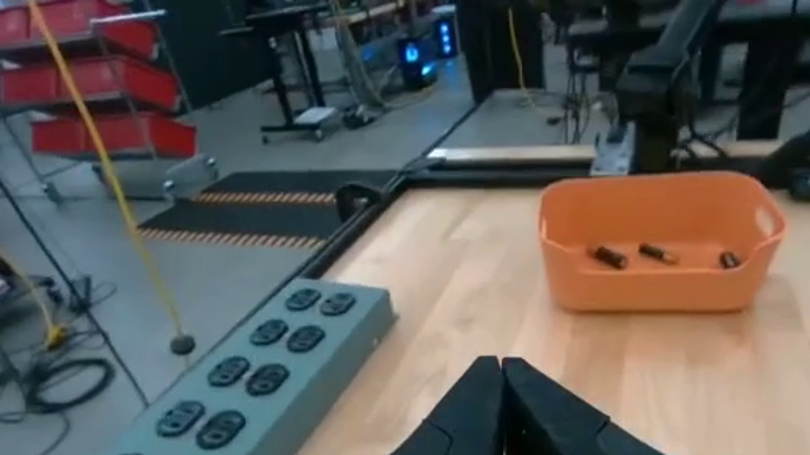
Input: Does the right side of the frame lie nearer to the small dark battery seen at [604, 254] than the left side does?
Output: yes
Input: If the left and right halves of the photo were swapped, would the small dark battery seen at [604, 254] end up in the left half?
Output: yes
